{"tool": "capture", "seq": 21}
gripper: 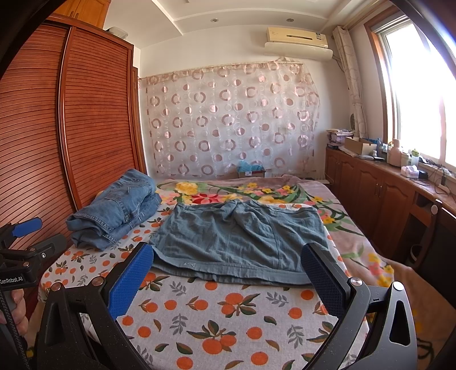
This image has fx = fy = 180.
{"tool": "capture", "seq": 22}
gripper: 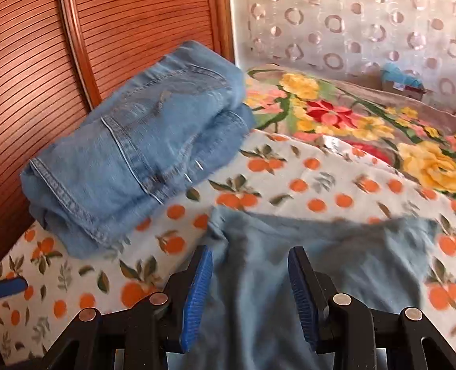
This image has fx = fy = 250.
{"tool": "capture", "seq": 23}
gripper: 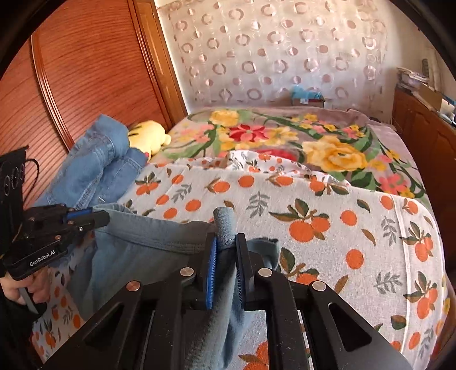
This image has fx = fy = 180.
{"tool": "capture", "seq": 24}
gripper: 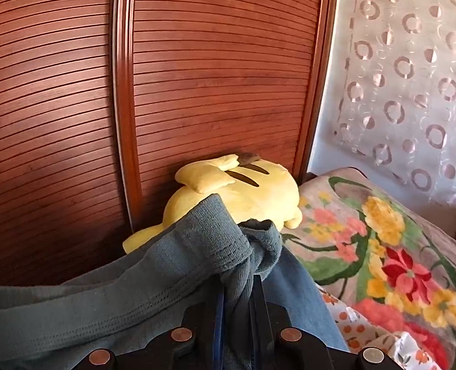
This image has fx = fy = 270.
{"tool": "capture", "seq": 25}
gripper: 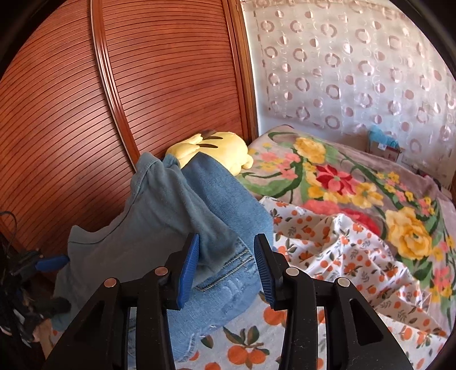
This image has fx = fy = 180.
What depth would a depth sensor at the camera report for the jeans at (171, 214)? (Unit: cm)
16 centimeters.
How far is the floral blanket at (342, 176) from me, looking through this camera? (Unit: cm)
71 centimeters.
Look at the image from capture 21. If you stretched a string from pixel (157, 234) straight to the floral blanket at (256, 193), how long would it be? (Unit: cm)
96 centimeters.
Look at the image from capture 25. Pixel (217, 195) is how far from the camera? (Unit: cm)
18 centimeters.
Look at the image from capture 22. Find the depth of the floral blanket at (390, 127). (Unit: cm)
79 centimeters.
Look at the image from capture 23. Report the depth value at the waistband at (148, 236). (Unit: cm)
17 centimeters.
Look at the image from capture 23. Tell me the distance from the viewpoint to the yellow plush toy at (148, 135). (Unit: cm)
75 centimeters.
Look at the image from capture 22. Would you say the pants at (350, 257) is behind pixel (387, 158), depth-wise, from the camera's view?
No.
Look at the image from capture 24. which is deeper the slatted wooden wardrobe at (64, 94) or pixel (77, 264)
Pixel (77, 264).
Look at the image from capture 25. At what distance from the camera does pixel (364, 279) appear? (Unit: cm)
33 centimeters.
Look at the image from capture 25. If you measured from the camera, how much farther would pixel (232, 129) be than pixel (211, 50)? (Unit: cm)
33 centimeters.
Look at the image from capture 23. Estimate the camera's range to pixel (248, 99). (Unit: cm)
174 centimeters.
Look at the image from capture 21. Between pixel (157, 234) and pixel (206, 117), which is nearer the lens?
Pixel (157, 234).
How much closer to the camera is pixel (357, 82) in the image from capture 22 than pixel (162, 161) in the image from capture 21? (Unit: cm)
72 centimeters.
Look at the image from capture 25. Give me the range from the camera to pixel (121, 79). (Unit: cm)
46 centimeters.
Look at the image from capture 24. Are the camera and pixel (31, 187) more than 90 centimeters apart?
No.
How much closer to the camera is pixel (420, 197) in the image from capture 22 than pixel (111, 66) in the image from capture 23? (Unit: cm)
39 centimeters.
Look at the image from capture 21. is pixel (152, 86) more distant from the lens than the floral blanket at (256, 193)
Yes.
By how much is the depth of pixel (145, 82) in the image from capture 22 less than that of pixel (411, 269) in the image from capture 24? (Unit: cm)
38 centimeters.
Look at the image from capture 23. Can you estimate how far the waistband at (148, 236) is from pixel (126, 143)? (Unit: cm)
19 centimeters.
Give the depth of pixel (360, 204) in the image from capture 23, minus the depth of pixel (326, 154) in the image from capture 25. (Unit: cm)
-67 centimeters.
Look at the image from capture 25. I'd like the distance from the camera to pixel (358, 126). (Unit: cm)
124 centimeters.
